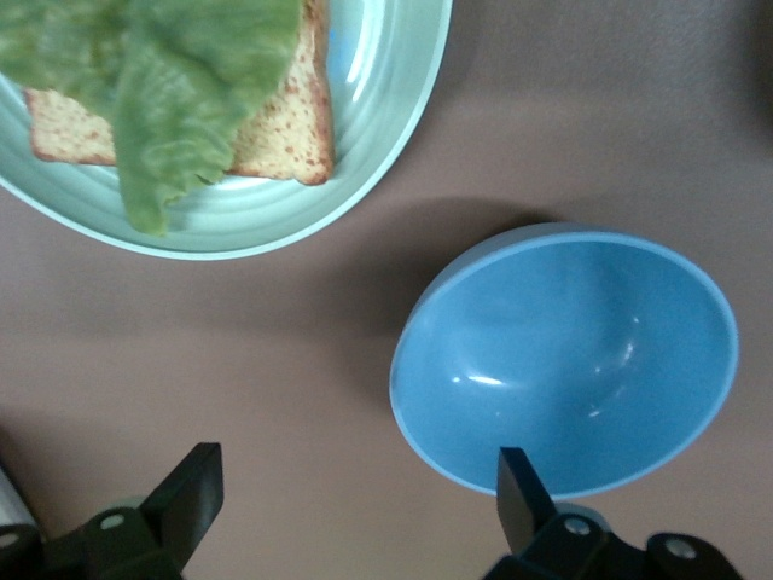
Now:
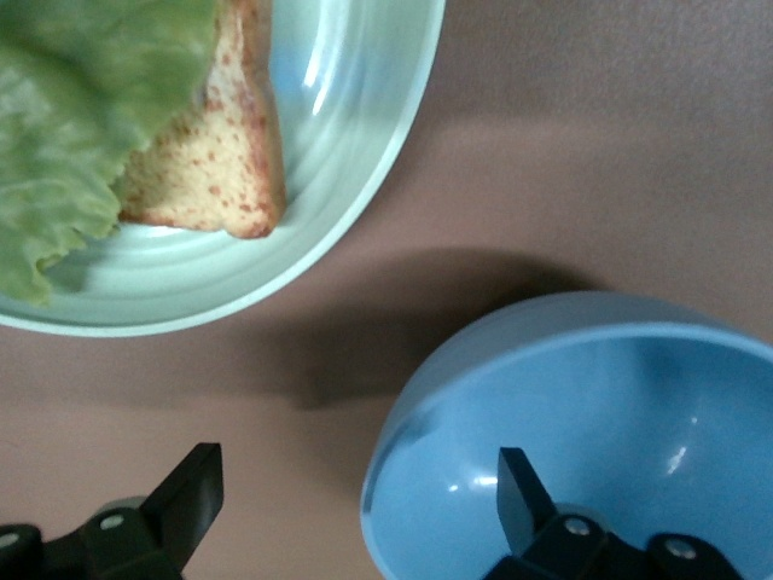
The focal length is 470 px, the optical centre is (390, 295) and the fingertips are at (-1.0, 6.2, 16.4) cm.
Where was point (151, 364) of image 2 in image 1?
[227, 288]
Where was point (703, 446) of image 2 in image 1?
[645, 343]
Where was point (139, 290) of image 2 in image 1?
[226, 228]
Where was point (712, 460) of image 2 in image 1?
[652, 356]
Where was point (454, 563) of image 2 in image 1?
[459, 442]
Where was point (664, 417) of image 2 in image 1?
[615, 320]
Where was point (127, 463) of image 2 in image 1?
[199, 380]
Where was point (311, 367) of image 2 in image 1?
[348, 297]
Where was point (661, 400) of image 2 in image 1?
[612, 307]
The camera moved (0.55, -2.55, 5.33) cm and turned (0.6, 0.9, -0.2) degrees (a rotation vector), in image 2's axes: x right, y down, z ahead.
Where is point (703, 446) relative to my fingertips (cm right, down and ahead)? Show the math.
Match in image 1: (645, 343)
Lens distortion: small
Without the rotation = (645, 343) rotated by (-0.6, -0.9, 0.2) degrees = (636, 348)
Parallax in y = 348 − 446 = -98 px
Pixels from centre = 348 − 295 = 53 px
Depth = (focal length × move down − pixels from centre × move ahead) / parallax = (470 × (-2.55) − 53 × 5.33) / (-98) = (-1198.5 − 282.49) / (-98) = -1480.99 / (-98) = 15.1 cm
Right of the camera ≈ 10.2 cm
Down from the camera ≈ 4.9 cm
Offset = (right, down, depth) − fingertips = (10.2, 4.9, 15.1) − (-1.0, 6.2, 16.4) = (11.2, -1.3, -1.3) cm
If I closed now, would that point be between the fingertips? no
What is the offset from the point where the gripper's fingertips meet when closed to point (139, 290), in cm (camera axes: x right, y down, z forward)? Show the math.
Match in image 1: (226, 228)
Lens distortion: small
Without the rotation = (226, 228) rotated by (-0.6, -0.9, 0.2) degrees = (218, 232)
Parallax in x = 218 − 139 = 79 px
Pixels from centre = 218 − 390 = -172 px
Depth = (focal length × move right − pixels from centre × move ahead) / parallax = (470 × 0.55 − (-172) × 5.33) / 79 = (258.5 − (-916.76)) / 79 = 1175.26 / 79 = 14.9 cm
Right of the camera = (x − centre x) × depth / focal length = (139 − 390) × 14.9 / 470 = -8.0 cm
Down from the camera = (y − centre y) × depth / focal length = (290 − 295) × 14.9 / 470 = -0.2 cm
Offset = (right, down, depth) − fingertips = (-8.0, -0.2, 14.9) − (-1.0, 6.2, 16.4) = (-7.0, -6.4, -1.5) cm
If I closed now, would that point be between the fingertips? no
